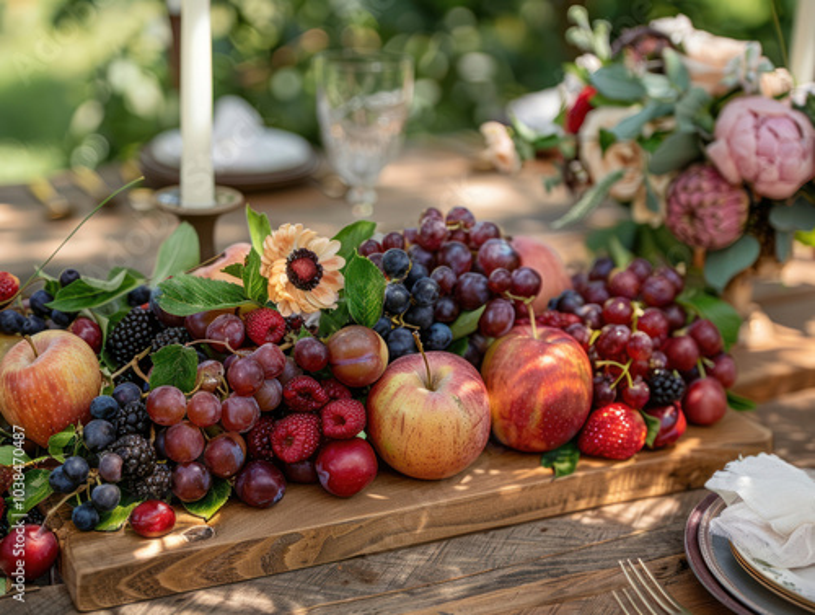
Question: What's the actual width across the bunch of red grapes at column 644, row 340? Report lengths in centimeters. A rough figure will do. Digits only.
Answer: 10

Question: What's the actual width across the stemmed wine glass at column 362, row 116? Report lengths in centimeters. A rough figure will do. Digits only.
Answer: 8

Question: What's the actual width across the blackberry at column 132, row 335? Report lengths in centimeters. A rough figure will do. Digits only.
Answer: 2

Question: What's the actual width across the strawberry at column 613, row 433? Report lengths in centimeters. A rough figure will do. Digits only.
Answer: 3

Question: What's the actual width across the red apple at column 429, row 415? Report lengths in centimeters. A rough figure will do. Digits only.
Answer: 8

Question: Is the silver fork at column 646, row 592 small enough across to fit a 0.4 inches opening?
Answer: No.

